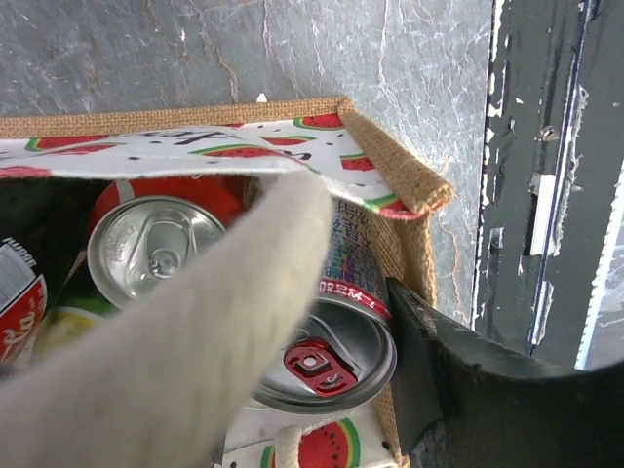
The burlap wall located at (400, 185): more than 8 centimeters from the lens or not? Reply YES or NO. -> YES.
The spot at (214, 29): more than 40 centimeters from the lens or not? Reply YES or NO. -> NO.
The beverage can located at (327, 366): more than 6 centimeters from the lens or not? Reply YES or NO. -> YES.
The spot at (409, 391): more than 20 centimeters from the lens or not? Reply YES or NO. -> NO.
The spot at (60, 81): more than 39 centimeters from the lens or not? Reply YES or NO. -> NO.
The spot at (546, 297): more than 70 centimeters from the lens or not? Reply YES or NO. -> NO.
